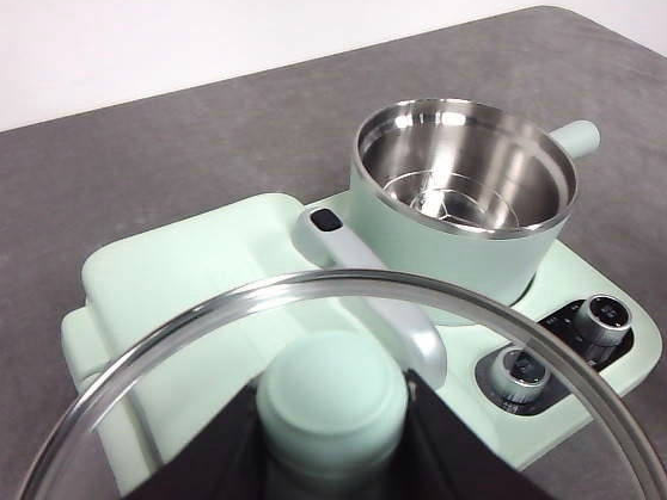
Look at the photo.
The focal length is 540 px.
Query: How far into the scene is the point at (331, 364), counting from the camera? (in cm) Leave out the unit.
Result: 11.2
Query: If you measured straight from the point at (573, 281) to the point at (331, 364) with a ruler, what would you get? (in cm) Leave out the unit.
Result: 36.8
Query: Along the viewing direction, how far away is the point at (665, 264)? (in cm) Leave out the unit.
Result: 53.5
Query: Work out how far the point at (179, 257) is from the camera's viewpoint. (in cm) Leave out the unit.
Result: 36.9
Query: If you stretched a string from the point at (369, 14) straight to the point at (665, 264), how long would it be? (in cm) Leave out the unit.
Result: 51.5
